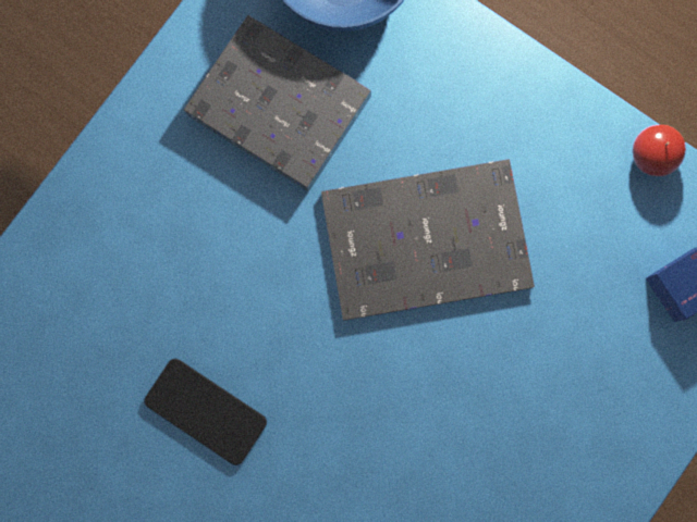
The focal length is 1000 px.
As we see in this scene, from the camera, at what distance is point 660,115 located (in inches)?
82.17

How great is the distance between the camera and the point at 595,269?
126.5 centimetres

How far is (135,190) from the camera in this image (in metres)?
1.292

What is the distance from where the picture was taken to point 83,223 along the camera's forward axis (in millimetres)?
1288

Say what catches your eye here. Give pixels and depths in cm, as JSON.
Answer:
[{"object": "box", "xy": [278, 102], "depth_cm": 126.9}, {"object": "phone", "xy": [205, 411], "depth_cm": 124.6}, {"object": "book", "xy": [427, 239], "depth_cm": 126.0}]

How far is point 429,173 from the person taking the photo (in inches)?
50.03

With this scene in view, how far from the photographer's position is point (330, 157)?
128.1cm

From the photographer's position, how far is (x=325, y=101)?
126.7 centimetres

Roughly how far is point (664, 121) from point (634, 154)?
0.904 metres

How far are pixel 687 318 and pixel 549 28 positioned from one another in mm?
1071

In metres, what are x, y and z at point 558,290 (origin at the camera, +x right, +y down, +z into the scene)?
(0.265, 0.038, 1.262)

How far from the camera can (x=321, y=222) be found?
1.281 meters

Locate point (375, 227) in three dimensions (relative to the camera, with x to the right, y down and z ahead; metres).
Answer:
(0.034, -0.042, 1.264)

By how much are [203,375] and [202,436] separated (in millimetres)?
75

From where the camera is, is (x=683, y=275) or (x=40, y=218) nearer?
(x=683, y=275)

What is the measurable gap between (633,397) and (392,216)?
1.232 feet
